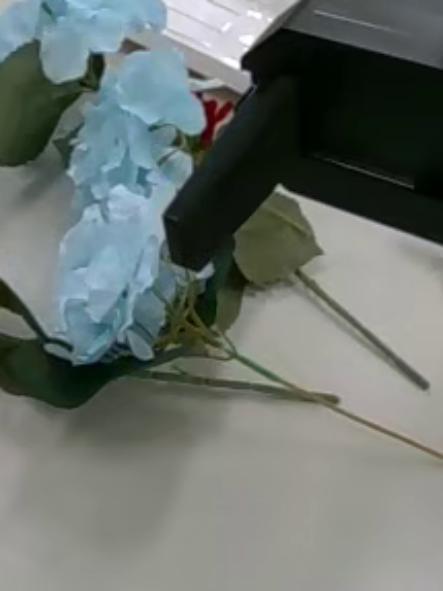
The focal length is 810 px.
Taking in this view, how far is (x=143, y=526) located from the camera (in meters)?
0.432

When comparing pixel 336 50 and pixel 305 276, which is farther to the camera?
pixel 305 276

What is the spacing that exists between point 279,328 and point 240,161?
13.97 inches

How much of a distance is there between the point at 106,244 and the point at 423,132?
0.244 metres

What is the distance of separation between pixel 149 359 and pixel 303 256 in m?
0.217

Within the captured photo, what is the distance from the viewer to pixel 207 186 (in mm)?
225

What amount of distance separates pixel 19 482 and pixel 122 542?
6.4cm

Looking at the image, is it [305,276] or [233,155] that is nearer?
[233,155]

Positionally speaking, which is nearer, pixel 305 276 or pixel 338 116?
pixel 338 116

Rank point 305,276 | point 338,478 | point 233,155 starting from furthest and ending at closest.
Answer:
point 305,276
point 338,478
point 233,155

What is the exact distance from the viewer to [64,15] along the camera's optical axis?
526 mm

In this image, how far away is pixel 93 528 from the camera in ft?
1.381

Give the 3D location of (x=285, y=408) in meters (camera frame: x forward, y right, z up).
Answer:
(0.525, 0.041, -0.074)

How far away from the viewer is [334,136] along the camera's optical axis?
0.815ft

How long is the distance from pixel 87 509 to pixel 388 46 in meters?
0.296

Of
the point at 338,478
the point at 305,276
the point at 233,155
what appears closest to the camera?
the point at 233,155

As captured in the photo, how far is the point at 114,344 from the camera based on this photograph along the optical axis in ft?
1.395

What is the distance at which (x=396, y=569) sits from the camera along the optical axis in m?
0.466

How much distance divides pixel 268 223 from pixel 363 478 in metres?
0.203

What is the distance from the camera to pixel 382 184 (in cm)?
24.7

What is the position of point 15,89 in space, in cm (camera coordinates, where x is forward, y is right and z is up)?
(53.3, -13.7, 13.7)

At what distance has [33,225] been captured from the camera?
0.569 m

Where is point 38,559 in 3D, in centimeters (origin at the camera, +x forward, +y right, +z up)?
(39.9, -9.2, -13.3)
